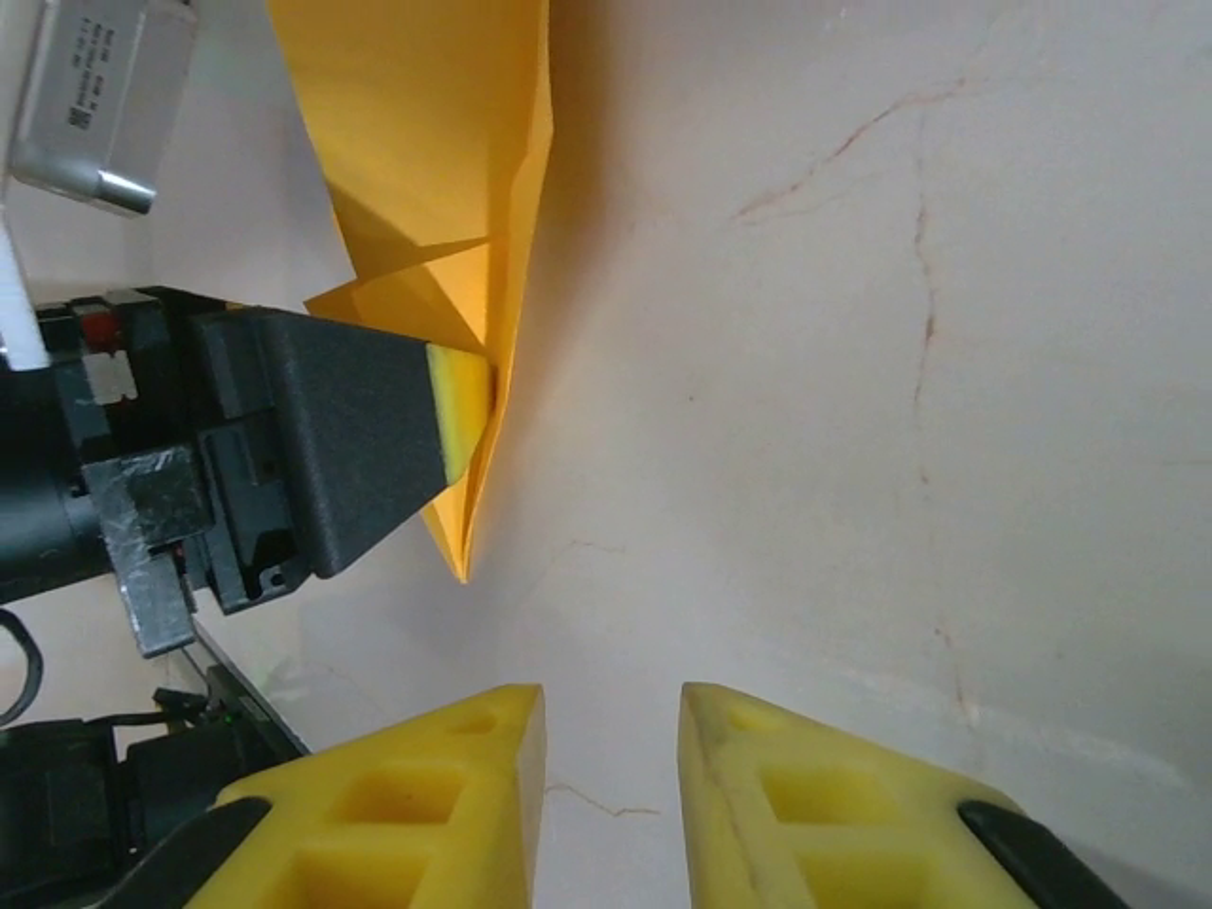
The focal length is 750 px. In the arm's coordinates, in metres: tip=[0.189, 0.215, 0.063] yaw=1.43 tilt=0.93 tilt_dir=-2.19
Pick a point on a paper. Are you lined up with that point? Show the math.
Paper: pixel (427, 133)
Spot straight below the gripper: (851, 633)
Error right in the image ≈ -0.089 m
Error up in the image ≈ 0.099 m
Image right, in the arm's axes = (cos(yaw), sin(yaw)) = (cos(1.43), sin(1.43)) = (0.140, 0.990)
Image up, in the arm's axes = (-sin(yaw), cos(yaw)) = (-0.990, 0.140)
Move = error right * image right + error up * image up = -0.089 * (0.140, 0.990) + 0.099 * (-0.990, 0.140) = (-0.110, -0.074) m
New position = tip + move = (0.189, 0.215) + (-0.110, -0.074) = (0.079, 0.141) m
Distance to move = sqrt((-0.110)^2 + (-0.074)^2) = 0.133 m
Lined up (within 0.02 m)? 0.133 >= 0.02, so no
